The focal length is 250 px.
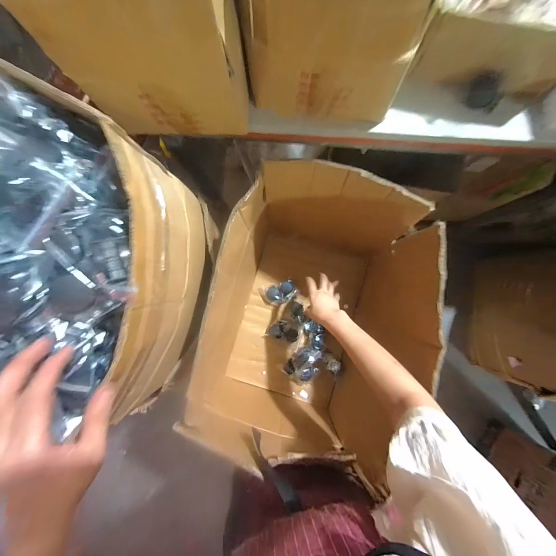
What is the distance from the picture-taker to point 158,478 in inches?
52.94

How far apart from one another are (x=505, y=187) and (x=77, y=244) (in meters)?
1.376

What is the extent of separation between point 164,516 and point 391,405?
158.6cm

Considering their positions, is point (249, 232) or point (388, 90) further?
point (249, 232)

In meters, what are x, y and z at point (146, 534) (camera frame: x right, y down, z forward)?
(-0.665, 1.299, 1.270)

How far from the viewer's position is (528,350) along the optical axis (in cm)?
94.4

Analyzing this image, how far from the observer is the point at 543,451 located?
986 millimetres

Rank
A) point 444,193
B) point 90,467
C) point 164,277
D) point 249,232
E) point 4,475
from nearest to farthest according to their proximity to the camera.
point 4,475, point 90,467, point 164,277, point 249,232, point 444,193

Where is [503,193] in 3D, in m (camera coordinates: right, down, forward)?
(0.913, -0.340, 1.018)

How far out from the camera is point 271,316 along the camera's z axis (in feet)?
2.846

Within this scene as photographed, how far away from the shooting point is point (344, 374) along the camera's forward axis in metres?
0.796

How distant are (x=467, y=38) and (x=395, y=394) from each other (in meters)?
0.581

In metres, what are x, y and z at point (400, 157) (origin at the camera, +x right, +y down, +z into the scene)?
(0.370, -0.366, 0.761)

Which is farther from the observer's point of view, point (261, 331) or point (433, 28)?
point (261, 331)

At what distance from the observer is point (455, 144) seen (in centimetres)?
53.6

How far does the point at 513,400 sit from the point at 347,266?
1185 mm

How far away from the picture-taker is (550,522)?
907 mm

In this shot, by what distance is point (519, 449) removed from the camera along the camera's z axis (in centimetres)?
100.7

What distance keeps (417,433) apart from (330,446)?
36.8 cm

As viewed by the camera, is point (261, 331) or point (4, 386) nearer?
point (4, 386)

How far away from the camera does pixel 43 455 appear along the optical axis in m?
0.211

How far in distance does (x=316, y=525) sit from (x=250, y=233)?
22.36 inches

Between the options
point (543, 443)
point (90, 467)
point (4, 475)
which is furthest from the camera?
point (543, 443)
